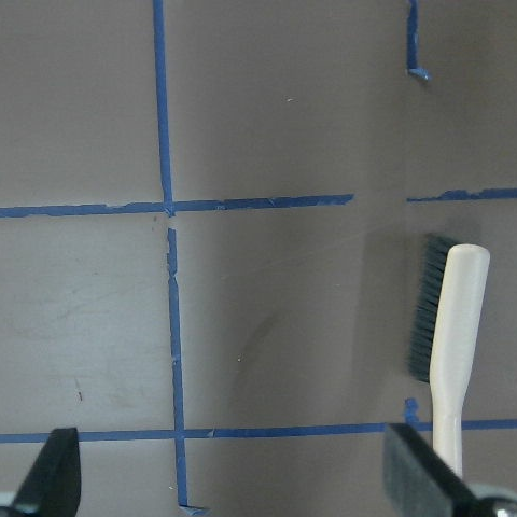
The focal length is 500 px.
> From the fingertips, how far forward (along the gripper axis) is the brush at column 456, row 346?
29.9 centimeters
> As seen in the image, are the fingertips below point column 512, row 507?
no
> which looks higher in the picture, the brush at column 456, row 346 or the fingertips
the brush at column 456, row 346
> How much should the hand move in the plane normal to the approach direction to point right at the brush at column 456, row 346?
23.2 centimeters right, then 5.6 centimeters down
